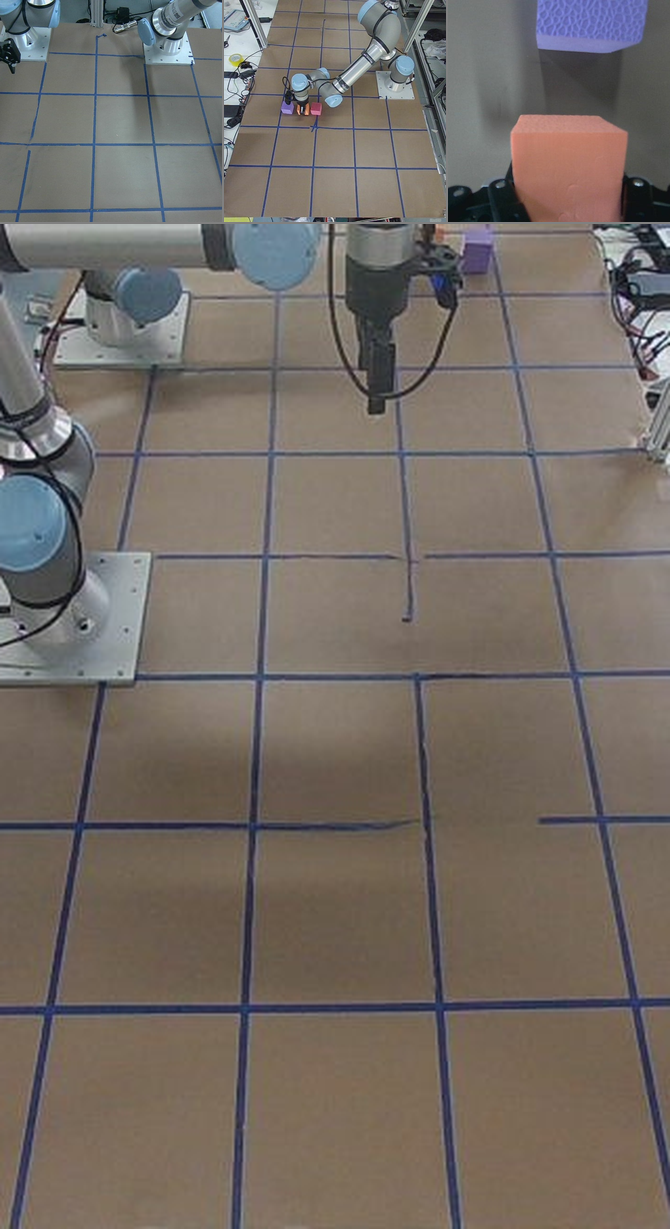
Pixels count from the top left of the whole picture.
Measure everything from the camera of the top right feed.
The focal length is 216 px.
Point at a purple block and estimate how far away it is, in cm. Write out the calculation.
Position in the image: (592, 23)
Edge pixels: (536, 26), (644, 26)
Span in pixels = 644 − 536 = 108 px
Physical span ≈ 5.9 cm
Depth = focal length × physical span / span in pixels = 216 × 5.9 / 108 = 11.8 cm
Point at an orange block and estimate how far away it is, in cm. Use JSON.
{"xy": [568, 167], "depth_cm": 10.6}
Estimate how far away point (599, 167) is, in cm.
10.7
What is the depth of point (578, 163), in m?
0.106
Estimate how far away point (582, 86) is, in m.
0.188
